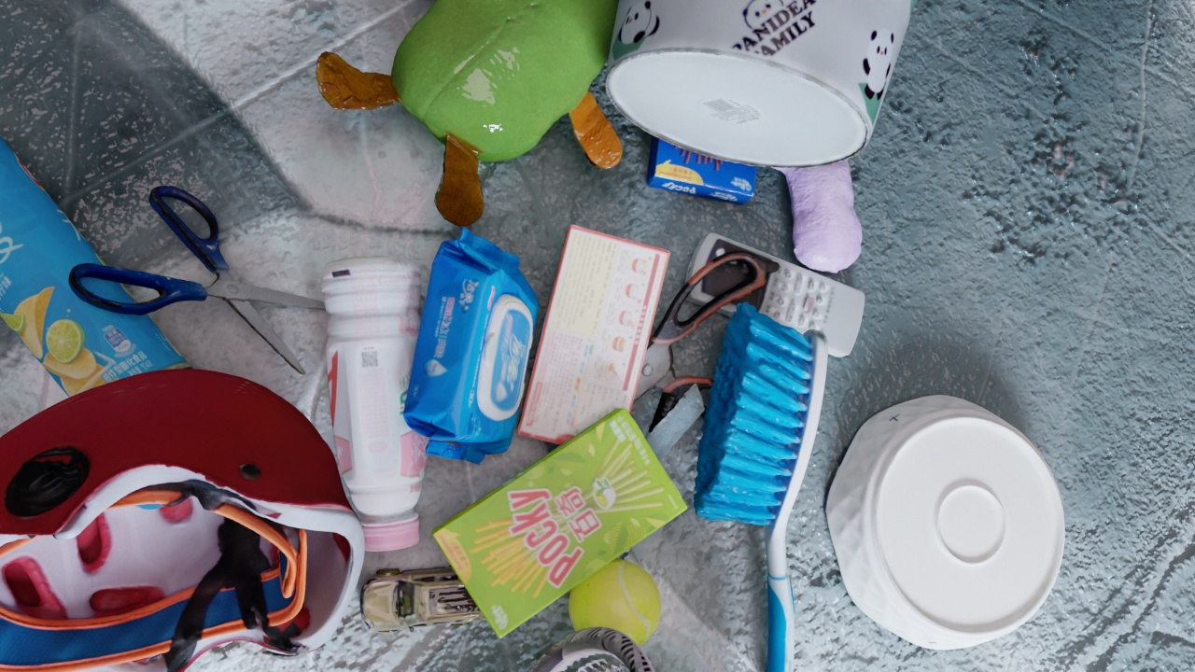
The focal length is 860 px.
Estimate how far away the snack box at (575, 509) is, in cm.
58.7
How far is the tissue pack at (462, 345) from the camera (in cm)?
59.1
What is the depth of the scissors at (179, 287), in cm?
57.1
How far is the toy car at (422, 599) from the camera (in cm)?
59.5
